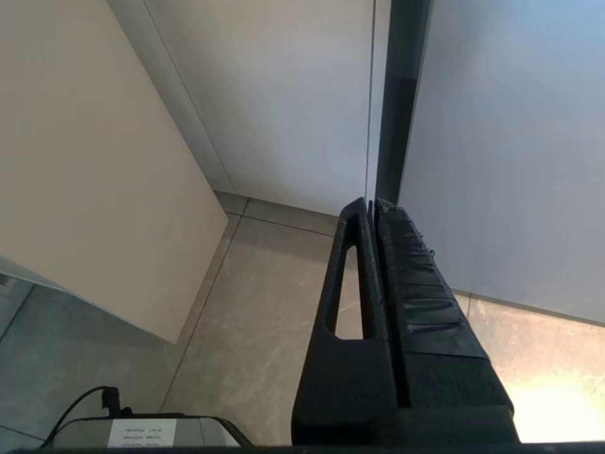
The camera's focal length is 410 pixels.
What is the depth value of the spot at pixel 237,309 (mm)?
The spot at pixel 237,309 sits about 908 mm away.

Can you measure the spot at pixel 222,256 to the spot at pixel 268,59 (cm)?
It comes to 52.4 cm.

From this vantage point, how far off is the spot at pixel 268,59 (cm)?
Its depth is about 55.5 cm.

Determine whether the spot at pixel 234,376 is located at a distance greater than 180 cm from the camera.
no

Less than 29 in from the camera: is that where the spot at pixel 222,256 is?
no

